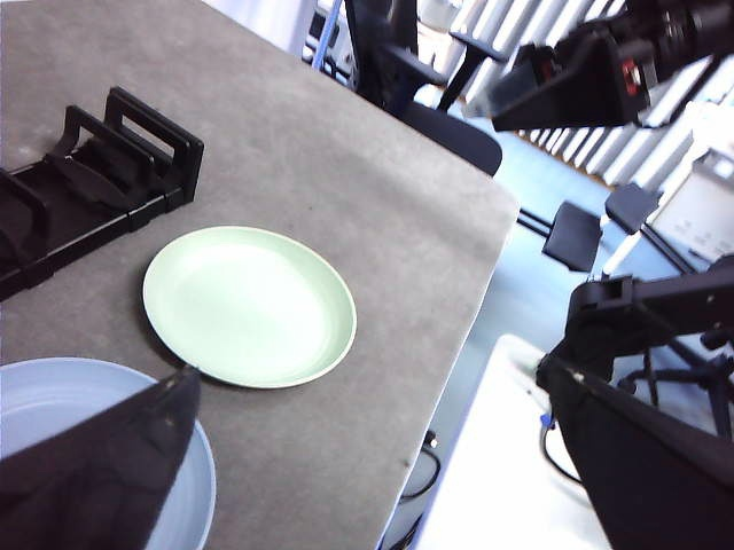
**Could you tell me the width of the green plate located at column 249, row 305, in cm?**
20.0

**Measure how far the blue plate located at column 69, row 401 and the green plate located at column 249, row 305 are from each other. Measure in cm.**
17.8

**The blue plate located at column 69, row 401 — depth, in cm?**
38.1

